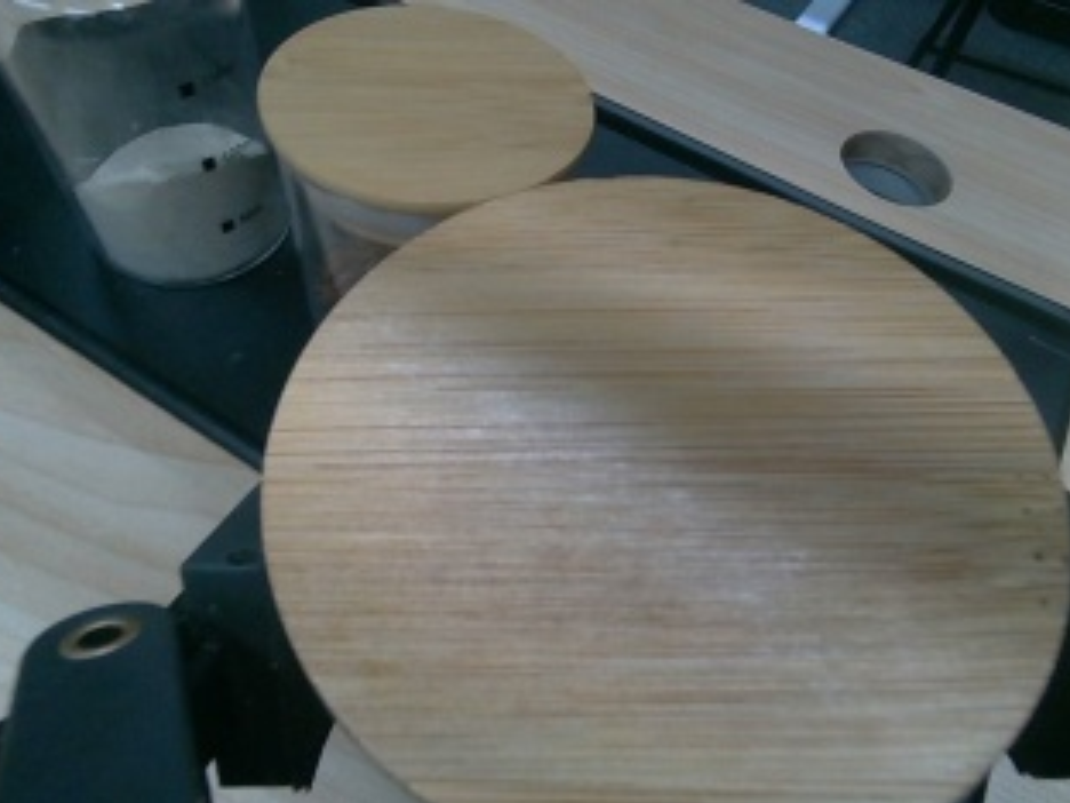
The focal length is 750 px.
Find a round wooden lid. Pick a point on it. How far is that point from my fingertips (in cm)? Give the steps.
Where the fingertips would meet: pixel (623, 455), depth ≈ 11.2 cm
Round wooden lid: pixel (663, 499), depth ≈ 5.6 cm
Ahead = object depth - fingertip depth = 5.6 - 11.2 = -5.6 cm
Right of the fingertips ≈ -0.1 cm
Down from the fingertips ≈ 0.0 cm
Straight-line distance = sqrt(ahead^2 + right^2 + down^2) = sqrt((-5.6)^2 + (-0.1)^2 + 0.0^2) = 5.6 cm
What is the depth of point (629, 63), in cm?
34.2
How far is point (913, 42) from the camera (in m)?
1.649
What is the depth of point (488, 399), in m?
0.060
